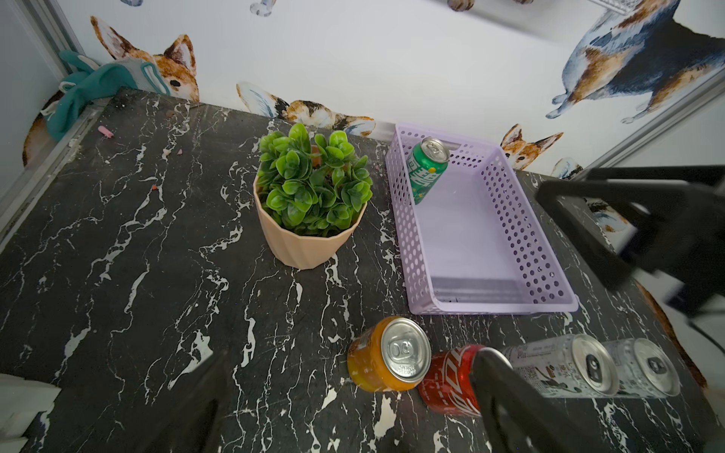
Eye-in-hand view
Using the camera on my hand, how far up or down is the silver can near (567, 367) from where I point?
Down 15.9 centimetres.
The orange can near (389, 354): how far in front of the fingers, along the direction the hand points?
Roughly 10.2 centimetres.
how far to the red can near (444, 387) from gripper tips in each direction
Right 10.1 centimetres, down 19.8 centimetres, forward 11.3 centimetres.
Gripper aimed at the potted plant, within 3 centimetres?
No.
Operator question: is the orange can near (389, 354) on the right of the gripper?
Yes.
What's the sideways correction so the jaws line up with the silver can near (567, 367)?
Right 22.4 centimetres.
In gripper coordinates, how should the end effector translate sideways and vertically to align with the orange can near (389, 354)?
Right 3.4 centimetres, down 13.1 centimetres.
